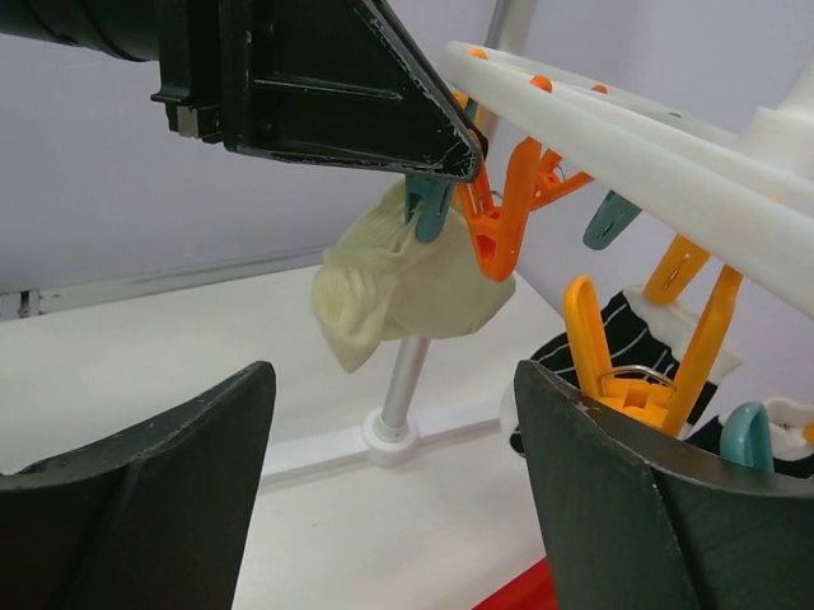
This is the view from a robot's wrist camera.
(1) how much left or right till im lined up with the orange clip at (504, 234)
Solution: 1.6 inches right
(2) Looking down the gripper's axis, how far ahead of the tips is the sock at (393, 292)?
Solution: 3.0 inches
(3) Work out how far left or right the sock at (393, 292) is from the claw.
Solution: 0.1 inches left
